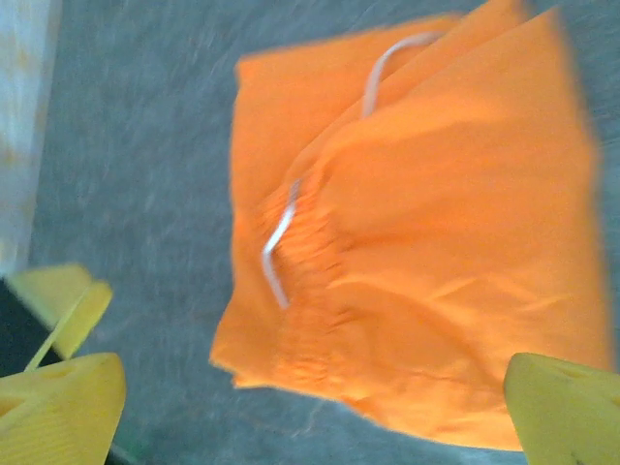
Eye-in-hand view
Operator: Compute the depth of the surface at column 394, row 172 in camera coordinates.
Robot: 27 cm.
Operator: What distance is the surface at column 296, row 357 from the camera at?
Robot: 28 cm.
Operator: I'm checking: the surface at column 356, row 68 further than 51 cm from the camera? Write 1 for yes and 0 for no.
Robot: 0
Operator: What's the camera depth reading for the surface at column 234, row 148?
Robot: 36 cm.
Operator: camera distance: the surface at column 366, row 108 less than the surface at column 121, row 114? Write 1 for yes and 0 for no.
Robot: 1
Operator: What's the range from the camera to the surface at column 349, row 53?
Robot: 31 cm.
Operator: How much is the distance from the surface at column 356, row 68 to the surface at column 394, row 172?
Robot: 10 cm.
